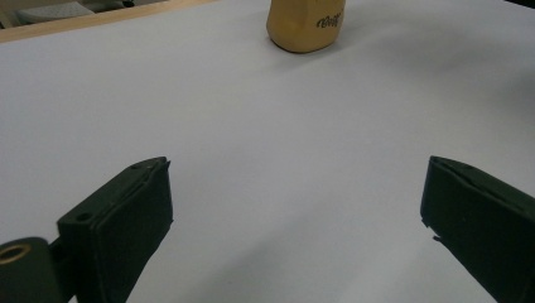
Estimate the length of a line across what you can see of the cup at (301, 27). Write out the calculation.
Physical span ≈ 8.0 cm
Edges: (266, 27), (340, 27)
Span in the image = 340 − 266 = 74 px
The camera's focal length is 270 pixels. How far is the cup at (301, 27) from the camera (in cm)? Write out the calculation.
Distance = focal length × physical span / span in the image = 270 × 8.0 / 74 = 29.2 cm
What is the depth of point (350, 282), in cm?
13.8
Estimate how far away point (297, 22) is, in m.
0.276
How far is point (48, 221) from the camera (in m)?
0.150
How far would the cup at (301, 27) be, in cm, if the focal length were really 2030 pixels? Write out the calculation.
Distance = focal length × physical span / span in the image = 2030 × 8.0 / 74 = 219.5 cm
